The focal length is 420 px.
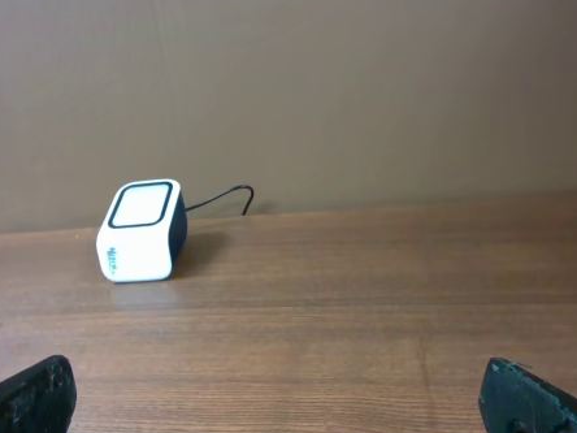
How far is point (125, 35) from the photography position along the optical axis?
568 millimetres

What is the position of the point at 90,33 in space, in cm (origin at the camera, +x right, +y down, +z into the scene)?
(-27.1, -25.1, 57.0)

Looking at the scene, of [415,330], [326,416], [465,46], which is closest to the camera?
[326,416]

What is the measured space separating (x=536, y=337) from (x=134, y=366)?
346 millimetres

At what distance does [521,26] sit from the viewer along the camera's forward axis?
1.743 feet

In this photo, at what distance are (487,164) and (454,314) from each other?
0.301m

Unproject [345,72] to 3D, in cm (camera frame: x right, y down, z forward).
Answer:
(7.5, -19.3, 56.9)

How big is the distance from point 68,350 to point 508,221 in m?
0.527

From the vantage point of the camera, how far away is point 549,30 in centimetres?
53.1

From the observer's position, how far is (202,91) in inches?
23.32

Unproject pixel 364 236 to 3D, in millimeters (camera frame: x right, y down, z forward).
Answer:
(97, 25, 545)

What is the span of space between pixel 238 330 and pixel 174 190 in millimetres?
221

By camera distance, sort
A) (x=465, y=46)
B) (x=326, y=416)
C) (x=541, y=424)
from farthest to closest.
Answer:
(x=465, y=46), (x=326, y=416), (x=541, y=424)

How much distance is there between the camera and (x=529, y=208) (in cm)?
56.4

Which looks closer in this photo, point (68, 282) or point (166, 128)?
point (68, 282)

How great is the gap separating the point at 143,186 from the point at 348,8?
1.145 feet

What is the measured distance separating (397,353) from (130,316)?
0.273 m

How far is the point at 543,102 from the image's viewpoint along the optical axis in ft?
1.856

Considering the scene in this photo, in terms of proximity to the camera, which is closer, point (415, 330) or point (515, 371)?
point (515, 371)

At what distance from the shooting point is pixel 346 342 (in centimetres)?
37.1

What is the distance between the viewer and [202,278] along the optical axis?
1.621 ft

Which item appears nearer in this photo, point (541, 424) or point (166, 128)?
point (541, 424)

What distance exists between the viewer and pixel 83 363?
38.0 centimetres
